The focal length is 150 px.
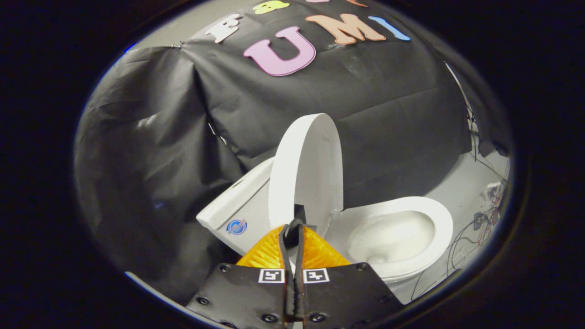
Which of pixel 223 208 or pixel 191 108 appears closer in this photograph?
pixel 223 208

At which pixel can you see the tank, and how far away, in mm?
(235, 201), 301 mm

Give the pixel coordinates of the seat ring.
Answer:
[436, 214]

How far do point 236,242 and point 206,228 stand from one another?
0.181 meters

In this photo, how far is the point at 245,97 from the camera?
0.586 metres

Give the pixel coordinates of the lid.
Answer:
(307, 171)

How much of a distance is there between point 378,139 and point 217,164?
2.277ft

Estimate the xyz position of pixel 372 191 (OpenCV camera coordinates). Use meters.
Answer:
(0.389, 0.123, 0.698)

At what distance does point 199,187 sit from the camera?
1.362 ft

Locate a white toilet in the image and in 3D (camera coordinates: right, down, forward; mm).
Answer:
(393, 237), at (283, 227, 329)

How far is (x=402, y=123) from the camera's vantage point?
51.9 cm

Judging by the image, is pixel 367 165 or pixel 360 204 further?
pixel 360 204

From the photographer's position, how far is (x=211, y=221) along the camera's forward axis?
0.247m

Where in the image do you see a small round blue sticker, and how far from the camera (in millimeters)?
(236,226), 283 millimeters

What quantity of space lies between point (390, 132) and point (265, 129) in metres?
0.564

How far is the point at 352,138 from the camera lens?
60.0cm

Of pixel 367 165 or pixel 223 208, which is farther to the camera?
pixel 367 165

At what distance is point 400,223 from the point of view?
0.352 metres

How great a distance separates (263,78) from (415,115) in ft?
2.381

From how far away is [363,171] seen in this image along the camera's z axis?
2.163 feet

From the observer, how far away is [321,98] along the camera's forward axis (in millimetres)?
545

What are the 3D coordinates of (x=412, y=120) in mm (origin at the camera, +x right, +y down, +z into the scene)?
(533, -262, 500)
